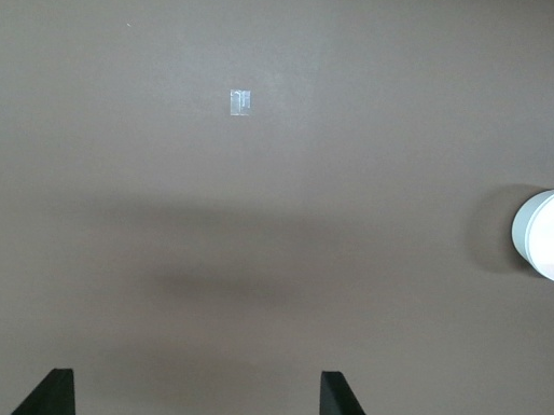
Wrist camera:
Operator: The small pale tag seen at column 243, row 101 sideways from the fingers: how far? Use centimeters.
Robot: 3.1 centimeters right, approximately.
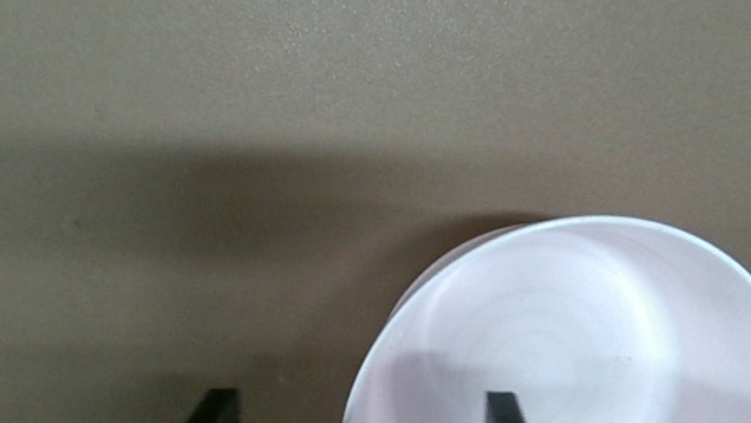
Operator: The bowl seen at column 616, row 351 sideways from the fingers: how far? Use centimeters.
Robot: 7.5 centimeters right, approximately.
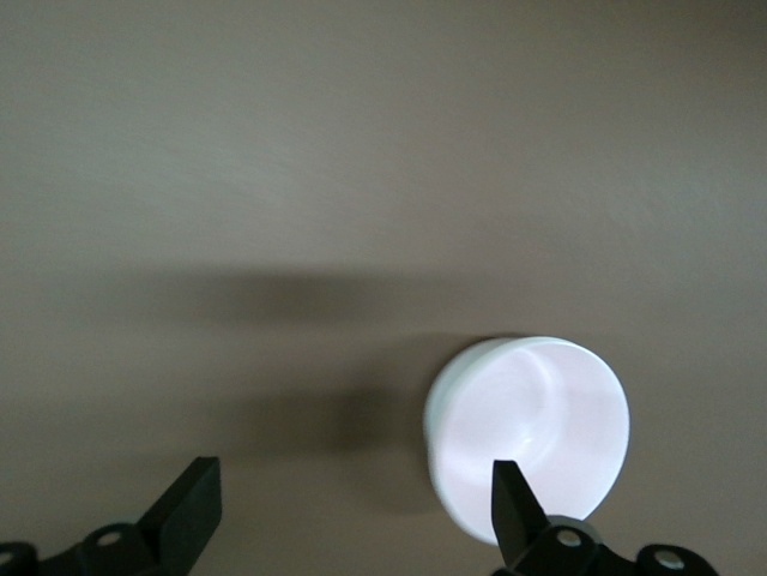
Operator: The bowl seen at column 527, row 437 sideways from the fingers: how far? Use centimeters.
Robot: 10.4 centimeters right, approximately.
